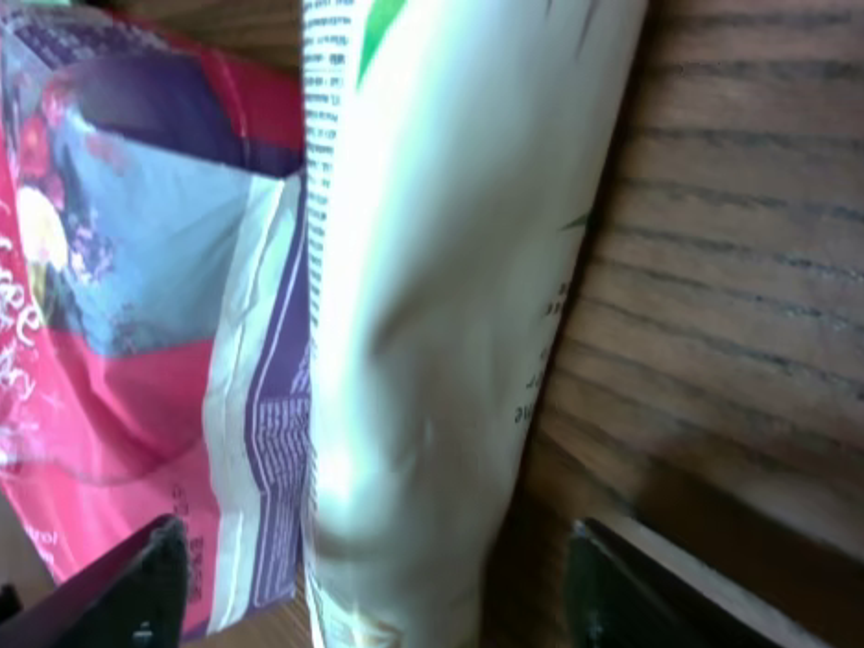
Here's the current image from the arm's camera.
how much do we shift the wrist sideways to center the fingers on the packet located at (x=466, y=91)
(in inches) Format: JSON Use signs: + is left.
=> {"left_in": -0.4}
